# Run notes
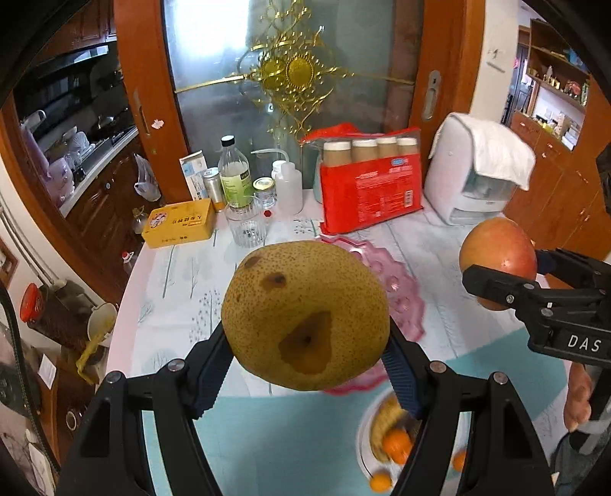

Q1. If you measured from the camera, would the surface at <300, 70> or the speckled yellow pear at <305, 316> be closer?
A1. the speckled yellow pear at <305, 316>

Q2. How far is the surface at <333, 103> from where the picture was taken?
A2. around 48.6 cm

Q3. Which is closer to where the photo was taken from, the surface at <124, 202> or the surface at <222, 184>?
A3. the surface at <222, 184>

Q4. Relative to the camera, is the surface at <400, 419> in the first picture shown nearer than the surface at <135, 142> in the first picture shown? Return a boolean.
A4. true

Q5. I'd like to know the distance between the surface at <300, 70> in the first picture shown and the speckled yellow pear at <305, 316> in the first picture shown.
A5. around 55.7 cm

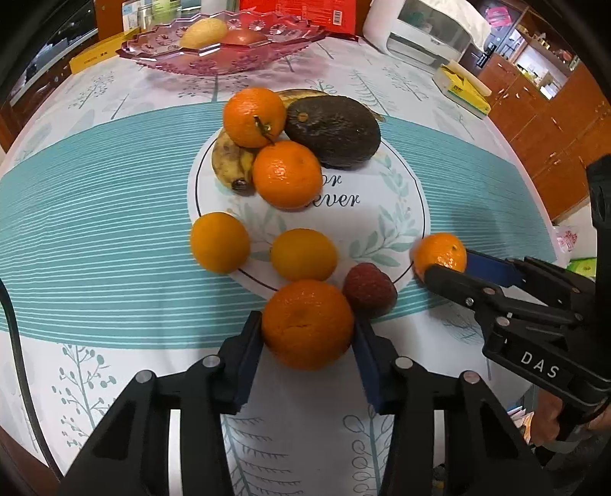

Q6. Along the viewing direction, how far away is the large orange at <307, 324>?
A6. around 9.7 cm

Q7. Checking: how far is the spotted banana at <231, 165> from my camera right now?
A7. around 13.1 cm

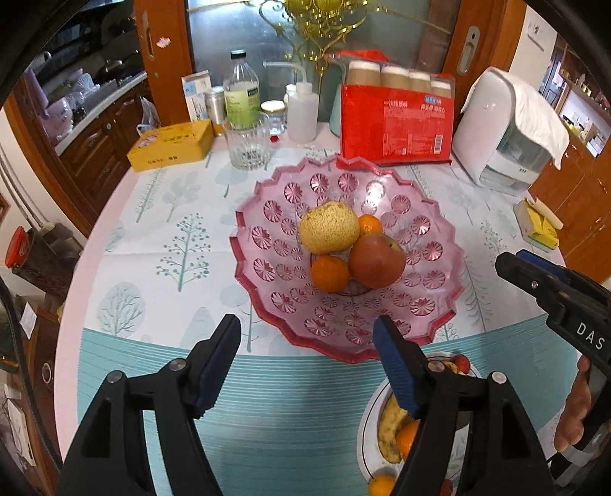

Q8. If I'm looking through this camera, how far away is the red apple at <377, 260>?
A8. around 25.2 cm

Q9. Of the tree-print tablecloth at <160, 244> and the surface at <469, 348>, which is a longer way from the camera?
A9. the tree-print tablecloth at <160, 244>

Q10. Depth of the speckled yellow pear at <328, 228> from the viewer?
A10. around 25.9 cm

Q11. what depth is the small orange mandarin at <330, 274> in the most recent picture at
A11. around 25.7 cm

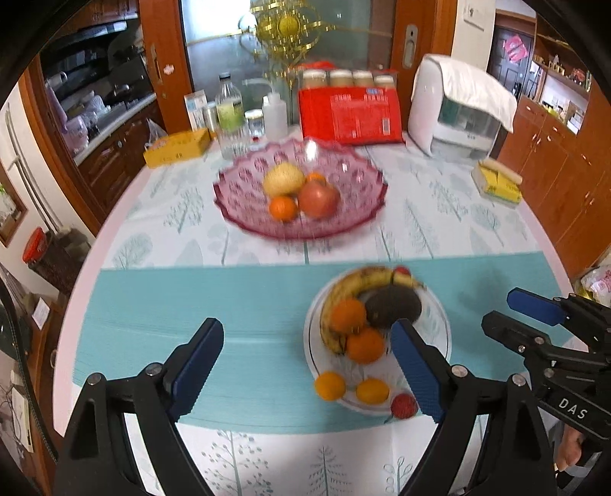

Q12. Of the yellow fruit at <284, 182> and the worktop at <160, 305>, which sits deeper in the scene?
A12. the yellow fruit

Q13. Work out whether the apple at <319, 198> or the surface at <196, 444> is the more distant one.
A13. the apple at <319, 198>

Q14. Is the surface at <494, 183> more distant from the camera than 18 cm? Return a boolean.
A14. true

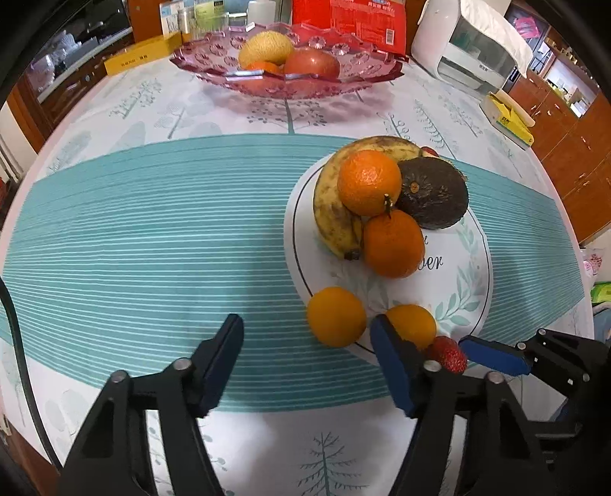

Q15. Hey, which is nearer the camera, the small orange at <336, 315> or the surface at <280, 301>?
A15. the small orange at <336, 315>

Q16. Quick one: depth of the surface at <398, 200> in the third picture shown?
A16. around 31.6 cm

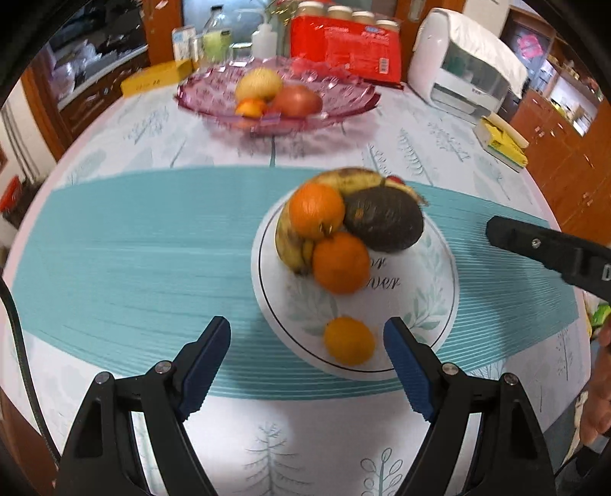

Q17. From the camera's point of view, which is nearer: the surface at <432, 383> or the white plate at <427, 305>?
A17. the surface at <432, 383>

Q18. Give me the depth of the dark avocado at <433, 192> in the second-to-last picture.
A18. around 13.2 cm

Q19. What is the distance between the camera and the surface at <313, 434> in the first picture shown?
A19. around 27.9 cm

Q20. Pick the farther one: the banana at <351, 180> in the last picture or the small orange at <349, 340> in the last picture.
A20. the banana

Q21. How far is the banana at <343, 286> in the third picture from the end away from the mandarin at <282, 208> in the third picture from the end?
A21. around 15.7 cm

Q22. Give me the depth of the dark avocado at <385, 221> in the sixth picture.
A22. around 16.5 cm

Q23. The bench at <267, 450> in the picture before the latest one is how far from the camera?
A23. around 10.7 cm

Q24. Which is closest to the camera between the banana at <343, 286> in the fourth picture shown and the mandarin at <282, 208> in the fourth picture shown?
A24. the banana

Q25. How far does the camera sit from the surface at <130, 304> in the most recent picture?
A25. around 16.0 cm

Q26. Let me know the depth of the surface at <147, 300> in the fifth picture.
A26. around 13.3 cm

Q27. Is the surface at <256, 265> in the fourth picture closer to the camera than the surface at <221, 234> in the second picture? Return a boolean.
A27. false

